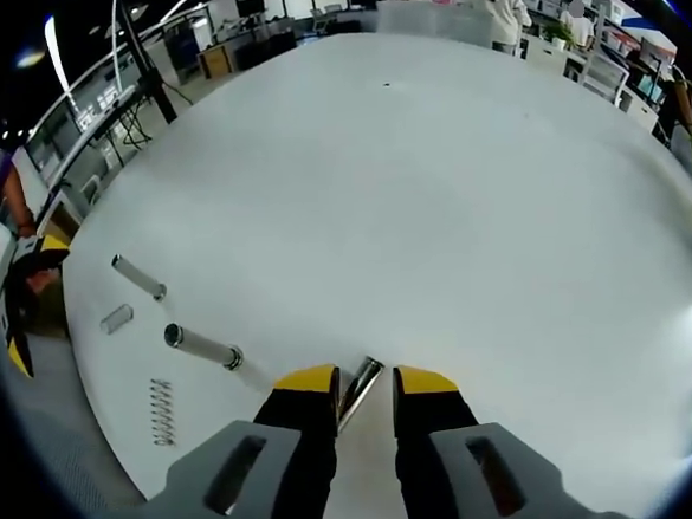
nearest pick (the short silver metal pin at (359,397), the spot at pixel (393,70)) = short silver metal pin at (359,397)
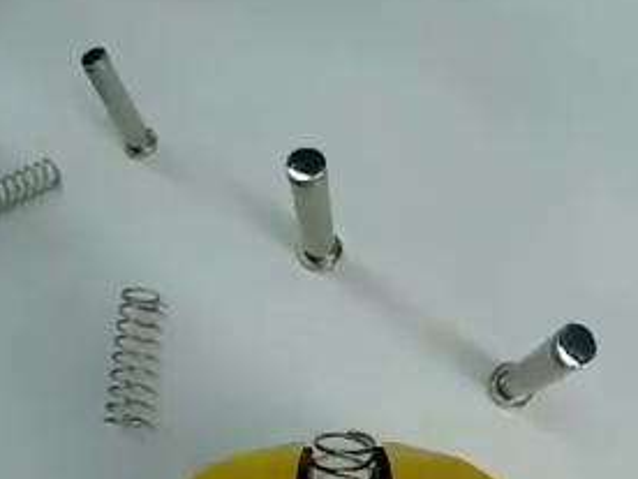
nearest pick (the spot at pixel (292,130), the spot at pixel (266,15)) = spot at pixel (292,130)
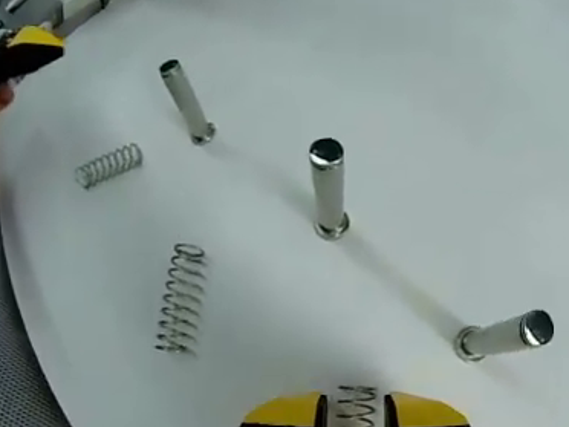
nearest pick (the spot at pixel (92,262), the spot at pixel (471,398)) = spot at pixel (471,398)
